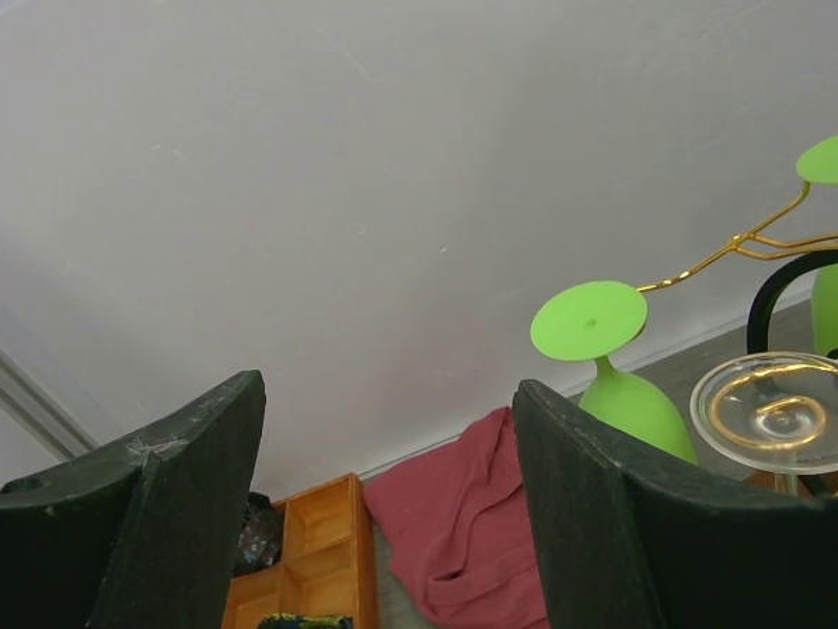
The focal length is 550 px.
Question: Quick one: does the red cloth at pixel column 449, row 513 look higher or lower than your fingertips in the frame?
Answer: lower

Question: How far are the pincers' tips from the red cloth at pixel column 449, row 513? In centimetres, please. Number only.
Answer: 44.9

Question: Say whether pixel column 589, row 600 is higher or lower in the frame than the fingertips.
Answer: lower

